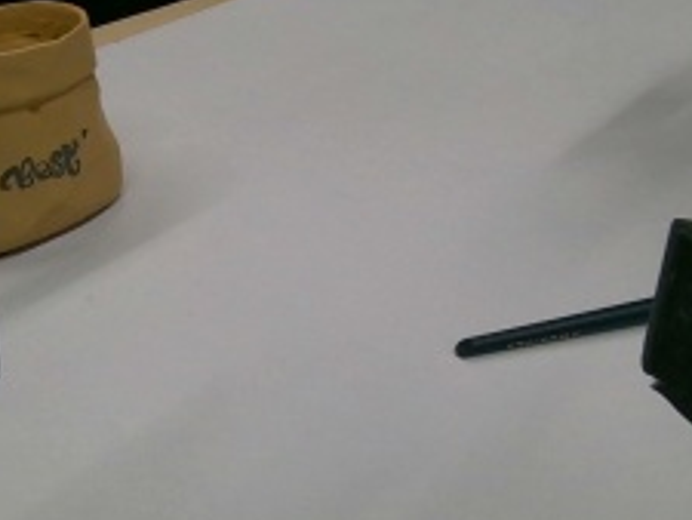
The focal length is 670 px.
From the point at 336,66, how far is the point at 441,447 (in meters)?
0.27

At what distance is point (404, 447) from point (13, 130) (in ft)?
0.56

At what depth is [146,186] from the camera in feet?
0.96

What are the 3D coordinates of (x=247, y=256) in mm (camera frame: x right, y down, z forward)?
(-38, -1, 252)

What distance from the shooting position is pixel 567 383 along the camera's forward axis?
20.5cm

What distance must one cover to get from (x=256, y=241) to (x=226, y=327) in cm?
4.8

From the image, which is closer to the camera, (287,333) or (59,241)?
(287,333)

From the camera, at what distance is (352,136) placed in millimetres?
328

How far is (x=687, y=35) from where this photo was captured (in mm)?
429

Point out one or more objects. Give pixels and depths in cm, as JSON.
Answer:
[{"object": "tan sack-shaped pot", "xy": [4, 130], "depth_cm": 22.5}, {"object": "brush", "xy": [561, 324], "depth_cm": 21.9}]

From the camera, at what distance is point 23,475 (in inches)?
6.85

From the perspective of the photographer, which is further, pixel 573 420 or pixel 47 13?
pixel 47 13

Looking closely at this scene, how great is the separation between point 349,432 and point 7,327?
0.12 meters

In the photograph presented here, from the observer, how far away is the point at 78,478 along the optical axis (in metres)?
0.17

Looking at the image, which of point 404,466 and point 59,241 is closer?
point 404,466

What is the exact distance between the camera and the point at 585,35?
43.3 cm

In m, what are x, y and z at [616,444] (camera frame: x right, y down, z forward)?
(0.072, 0.049, 0.188)

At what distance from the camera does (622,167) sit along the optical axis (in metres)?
0.30
